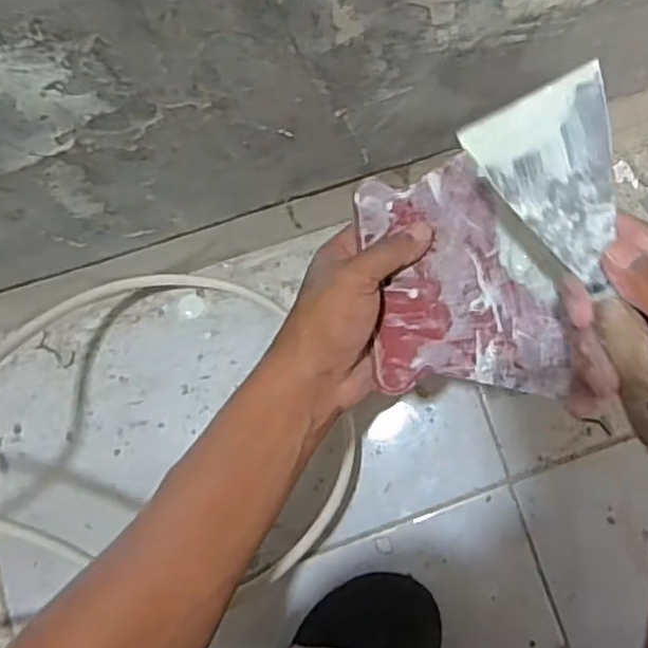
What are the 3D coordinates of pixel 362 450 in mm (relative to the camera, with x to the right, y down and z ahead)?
(35, 102, 562)

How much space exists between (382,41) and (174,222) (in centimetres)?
21.1

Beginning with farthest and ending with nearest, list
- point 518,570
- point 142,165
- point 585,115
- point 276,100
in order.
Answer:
point 518,570, point 142,165, point 276,100, point 585,115

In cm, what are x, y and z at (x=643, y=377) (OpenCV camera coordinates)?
(14.1, 2.4, 27.7)

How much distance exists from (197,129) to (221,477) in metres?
0.187

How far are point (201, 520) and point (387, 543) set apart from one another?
218 mm

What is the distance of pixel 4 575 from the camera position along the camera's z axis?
59.7 centimetres

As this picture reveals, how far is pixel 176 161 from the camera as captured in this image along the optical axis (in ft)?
1.332

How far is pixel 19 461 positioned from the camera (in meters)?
0.608

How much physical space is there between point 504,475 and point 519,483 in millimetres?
14

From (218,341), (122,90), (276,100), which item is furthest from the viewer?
(218,341)

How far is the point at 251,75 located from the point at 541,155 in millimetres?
150

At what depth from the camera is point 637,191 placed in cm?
54.9

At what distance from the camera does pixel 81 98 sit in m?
0.329

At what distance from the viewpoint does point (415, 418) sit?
0.560 meters

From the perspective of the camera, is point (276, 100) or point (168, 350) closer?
point (276, 100)

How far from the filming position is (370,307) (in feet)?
1.269

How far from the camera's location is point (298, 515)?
0.558 meters

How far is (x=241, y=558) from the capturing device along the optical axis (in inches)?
15.12

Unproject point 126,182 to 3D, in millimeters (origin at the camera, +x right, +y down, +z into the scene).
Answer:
(-111, -85, 418)

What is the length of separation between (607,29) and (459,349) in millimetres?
215

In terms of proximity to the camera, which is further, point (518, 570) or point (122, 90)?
point (518, 570)

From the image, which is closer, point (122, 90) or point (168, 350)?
point (122, 90)
